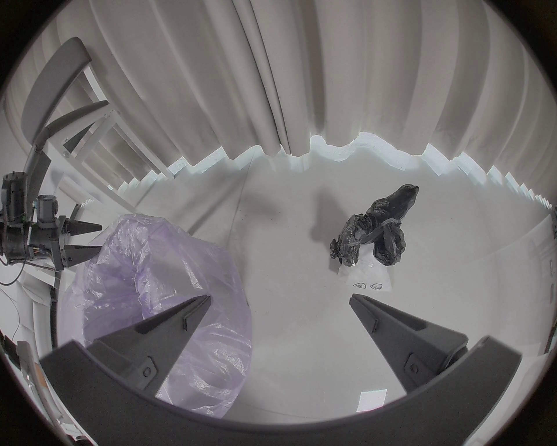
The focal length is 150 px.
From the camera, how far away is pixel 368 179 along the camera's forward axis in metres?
0.375

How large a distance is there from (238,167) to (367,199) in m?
0.429

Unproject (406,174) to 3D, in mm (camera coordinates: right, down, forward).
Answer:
(390, -150, 357)

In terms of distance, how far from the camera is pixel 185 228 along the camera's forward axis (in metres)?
0.432

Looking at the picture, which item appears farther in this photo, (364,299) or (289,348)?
(289,348)

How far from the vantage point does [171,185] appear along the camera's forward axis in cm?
56.7

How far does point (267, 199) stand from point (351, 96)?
35.4cm

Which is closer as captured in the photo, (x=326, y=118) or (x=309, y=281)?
(x=309, y=281)

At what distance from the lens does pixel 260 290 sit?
0.306 meters

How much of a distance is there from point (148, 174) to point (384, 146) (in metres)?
1.143

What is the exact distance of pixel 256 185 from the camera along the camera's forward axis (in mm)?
447

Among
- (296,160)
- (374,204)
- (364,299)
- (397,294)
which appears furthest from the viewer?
(296,160)

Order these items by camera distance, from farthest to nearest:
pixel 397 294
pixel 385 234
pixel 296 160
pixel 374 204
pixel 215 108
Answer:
1. pixel 296 160
2. pixel 215 108
3. pixel 397 294
4. pixel 374 204
5. pixel 385 234

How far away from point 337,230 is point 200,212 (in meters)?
0.405

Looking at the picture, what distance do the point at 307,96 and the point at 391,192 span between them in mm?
343

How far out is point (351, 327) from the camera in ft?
0.761

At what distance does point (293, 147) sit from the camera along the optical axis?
0.402 m

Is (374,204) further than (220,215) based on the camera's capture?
No

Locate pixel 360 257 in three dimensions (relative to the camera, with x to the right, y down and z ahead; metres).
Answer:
(0.131, 0.054, 0.218)

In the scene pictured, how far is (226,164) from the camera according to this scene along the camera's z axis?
537mm

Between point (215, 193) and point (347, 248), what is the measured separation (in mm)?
426

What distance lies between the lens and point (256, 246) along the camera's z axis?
1.163 feet

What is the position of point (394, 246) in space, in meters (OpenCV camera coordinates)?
(0.130, 0.025, 0.140)
